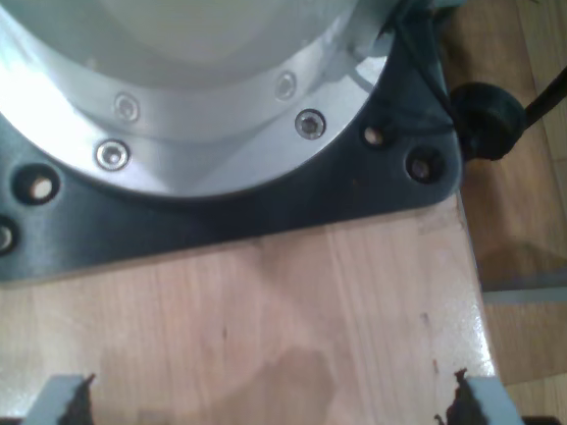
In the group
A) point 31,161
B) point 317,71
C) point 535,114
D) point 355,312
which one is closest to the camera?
point 317,71

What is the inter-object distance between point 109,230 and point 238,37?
0.10 m

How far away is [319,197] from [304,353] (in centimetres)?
4.7

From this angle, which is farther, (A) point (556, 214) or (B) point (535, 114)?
(A) point (556, 214)

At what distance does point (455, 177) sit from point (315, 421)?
82 millimetres

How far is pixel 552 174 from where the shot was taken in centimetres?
101.2

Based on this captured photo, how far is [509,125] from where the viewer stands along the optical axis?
7.27 inches

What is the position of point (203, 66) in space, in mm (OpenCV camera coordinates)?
(-12, -22, 93)

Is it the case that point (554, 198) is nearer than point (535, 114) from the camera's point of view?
No

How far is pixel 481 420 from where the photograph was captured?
11.1cm

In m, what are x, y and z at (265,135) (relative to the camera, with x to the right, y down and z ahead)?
(-0.004, -0.018, 0.142)

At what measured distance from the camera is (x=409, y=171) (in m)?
0.19

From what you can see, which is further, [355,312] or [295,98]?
[355,312]

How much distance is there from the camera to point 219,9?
0.08 metres

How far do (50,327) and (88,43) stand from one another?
10.9cm

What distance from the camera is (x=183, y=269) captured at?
0.588 feet

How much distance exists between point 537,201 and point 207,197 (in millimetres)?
945

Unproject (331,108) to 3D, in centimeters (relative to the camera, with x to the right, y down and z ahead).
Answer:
(1.3, -2.7, 16.3)

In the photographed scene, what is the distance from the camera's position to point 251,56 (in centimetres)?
9.3

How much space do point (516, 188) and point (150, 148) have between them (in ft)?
3.12

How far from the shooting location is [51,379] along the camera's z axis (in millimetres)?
121

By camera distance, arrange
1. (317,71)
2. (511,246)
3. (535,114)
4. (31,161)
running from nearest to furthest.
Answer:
(317,71) < (31,161) < (535,114) < (511,246)

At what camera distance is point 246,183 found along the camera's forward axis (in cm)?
16.2
